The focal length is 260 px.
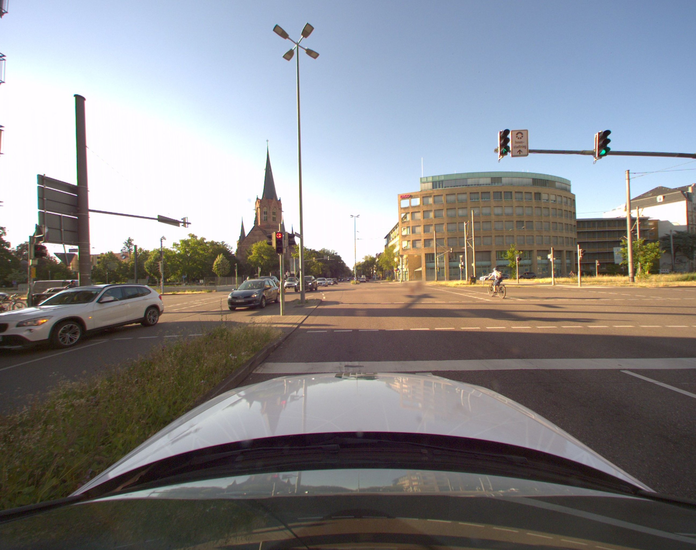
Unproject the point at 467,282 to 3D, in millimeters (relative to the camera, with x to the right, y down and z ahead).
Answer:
(13252, 1030, 30140)

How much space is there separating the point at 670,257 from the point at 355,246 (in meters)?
93.6

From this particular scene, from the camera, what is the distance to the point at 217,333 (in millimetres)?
5664

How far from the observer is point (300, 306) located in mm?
12707

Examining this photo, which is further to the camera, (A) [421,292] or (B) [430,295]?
(A) [421,292]

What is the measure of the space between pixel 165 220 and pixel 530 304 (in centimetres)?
2410

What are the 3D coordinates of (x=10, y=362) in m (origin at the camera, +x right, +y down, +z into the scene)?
(-7.05, 1.81, 5.37)

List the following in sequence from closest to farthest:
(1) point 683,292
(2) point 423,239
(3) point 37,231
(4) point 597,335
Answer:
(4) point 597,335
(3) point 37,231
(1) point 683,292
(2) point 423,239

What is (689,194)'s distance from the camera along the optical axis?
7454 centimetres

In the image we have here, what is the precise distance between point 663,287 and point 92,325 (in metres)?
32.3

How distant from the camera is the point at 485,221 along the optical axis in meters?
62.1

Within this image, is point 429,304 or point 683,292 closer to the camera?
point 429,304

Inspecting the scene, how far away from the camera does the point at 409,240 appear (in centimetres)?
6602

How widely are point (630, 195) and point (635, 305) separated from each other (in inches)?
960

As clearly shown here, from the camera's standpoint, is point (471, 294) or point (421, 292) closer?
point (471, 294)

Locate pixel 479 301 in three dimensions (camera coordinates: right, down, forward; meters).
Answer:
(6.24, 1.39, 12.87)

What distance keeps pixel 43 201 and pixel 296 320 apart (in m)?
14.9

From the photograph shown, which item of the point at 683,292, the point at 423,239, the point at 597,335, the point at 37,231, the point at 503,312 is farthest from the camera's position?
the point at 423,239

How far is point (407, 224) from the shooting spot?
217 feet

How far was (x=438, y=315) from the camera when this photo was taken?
30.4 ft

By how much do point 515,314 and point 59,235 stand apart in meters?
21.6

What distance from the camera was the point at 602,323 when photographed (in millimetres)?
7451

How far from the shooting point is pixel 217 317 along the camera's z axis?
1053 cm
